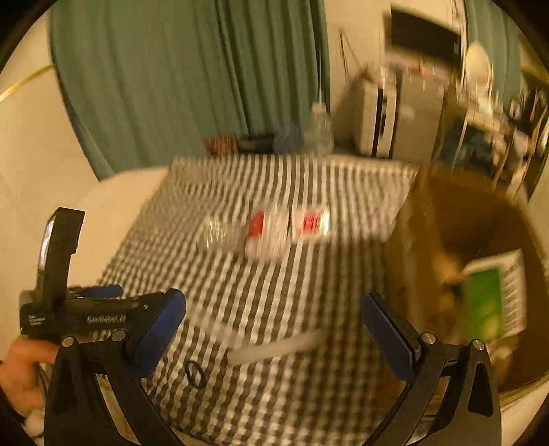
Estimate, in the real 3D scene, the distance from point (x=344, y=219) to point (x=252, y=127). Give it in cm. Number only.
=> 195.7
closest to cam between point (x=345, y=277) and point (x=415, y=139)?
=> point (x=345, y=277)
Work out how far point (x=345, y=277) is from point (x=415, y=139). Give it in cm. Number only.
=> 163.6
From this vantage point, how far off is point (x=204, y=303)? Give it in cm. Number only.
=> 30.4
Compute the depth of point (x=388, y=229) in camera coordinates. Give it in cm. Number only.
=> 34.2
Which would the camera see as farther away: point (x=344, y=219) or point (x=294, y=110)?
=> point (x=294, y=110)
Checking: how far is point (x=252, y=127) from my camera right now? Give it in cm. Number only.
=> 199.5
